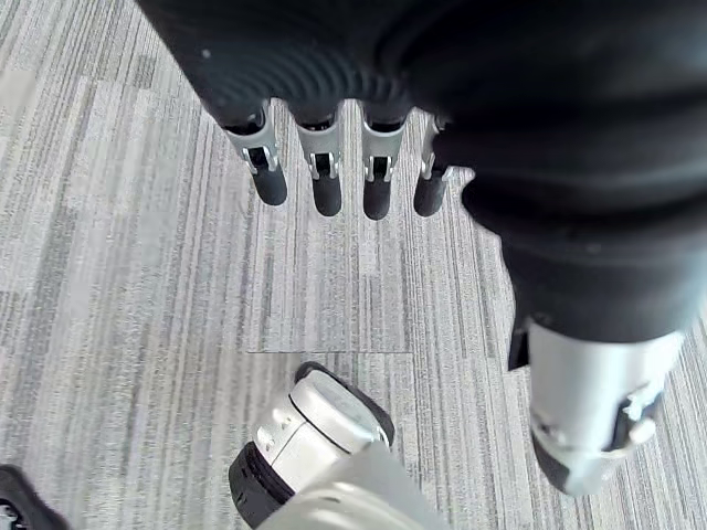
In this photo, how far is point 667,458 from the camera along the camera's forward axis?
0.903 metres

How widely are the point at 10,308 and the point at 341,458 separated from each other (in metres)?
0.514

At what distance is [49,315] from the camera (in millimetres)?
469

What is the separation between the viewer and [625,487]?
0.812m

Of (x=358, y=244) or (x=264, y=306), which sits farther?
(x=358, y=244)

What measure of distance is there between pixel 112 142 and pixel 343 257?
1.428ft

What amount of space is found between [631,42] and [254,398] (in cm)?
57.7

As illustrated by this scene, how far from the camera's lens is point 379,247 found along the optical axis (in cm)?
70.4

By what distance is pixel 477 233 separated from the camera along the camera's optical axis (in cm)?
83.3

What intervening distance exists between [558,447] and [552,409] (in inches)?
0.93

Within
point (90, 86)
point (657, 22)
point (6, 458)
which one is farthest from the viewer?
point (90, 86)

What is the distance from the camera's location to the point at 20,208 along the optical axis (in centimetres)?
48.9

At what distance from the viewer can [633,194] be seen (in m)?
0.083

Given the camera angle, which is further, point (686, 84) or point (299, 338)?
point (299, 338)

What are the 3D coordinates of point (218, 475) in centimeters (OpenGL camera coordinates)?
(-21.4, -29.3, -49.3)

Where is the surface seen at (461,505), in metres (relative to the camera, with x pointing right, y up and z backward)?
(0.181, -0.429, -0.629)

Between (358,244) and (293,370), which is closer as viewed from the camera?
(293,370)

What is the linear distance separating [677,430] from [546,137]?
4.288 feet

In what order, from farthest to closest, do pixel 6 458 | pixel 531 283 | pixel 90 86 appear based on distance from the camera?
pixel 90 86 → pixel 6 458 → pixel 531 283

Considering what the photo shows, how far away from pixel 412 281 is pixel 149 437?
52.1 cm

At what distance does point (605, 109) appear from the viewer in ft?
0.240

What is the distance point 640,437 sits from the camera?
0.469ft

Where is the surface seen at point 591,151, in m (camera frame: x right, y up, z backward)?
(0.052, 0.028, -0.077)
